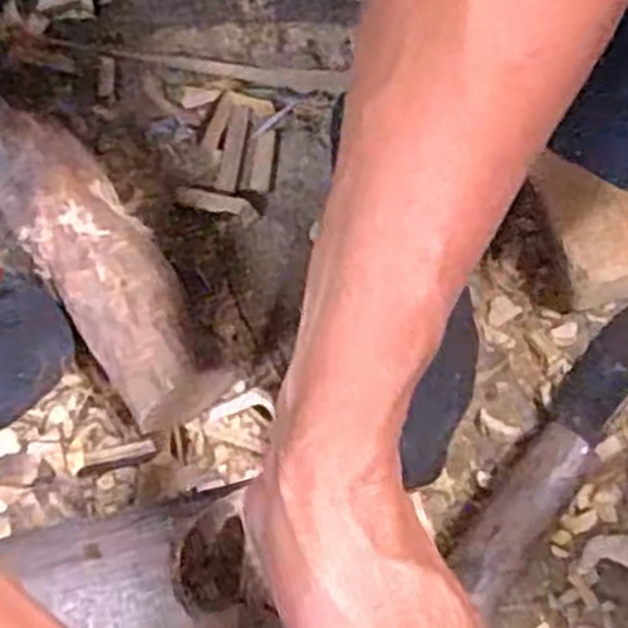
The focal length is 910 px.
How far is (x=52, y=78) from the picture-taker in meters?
0.59

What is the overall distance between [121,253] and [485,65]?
274mm

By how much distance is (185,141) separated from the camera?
571 millimetres

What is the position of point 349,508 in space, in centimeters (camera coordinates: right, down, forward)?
(1.2, 6.2, 29.7)

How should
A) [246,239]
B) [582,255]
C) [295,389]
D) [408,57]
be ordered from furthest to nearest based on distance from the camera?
[246,239], [582,255], [295,389], [408,57]

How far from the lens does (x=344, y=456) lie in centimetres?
29.5

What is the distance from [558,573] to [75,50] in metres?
0.43

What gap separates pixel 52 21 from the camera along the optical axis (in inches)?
23.93

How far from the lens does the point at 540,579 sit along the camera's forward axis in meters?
0.45

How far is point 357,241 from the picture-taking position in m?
0.29

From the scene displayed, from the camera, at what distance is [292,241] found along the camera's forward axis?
550mm

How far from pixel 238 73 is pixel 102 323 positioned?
197 mm

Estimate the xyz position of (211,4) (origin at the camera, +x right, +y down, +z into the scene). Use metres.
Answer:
(-0.067, -0.205, 0.604)

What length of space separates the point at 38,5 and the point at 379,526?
1.517 ft

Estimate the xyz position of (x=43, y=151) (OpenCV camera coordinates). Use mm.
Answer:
(-146, -90, 514)

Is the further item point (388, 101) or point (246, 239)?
point (246, 239)

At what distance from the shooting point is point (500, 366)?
493mm

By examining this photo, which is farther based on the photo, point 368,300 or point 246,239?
point 246,239

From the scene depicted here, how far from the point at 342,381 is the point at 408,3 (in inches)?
4.79

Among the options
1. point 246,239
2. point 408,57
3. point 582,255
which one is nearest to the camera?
point 408,57

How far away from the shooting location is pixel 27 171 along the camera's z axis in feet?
1.68

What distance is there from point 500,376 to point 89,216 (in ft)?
0.77
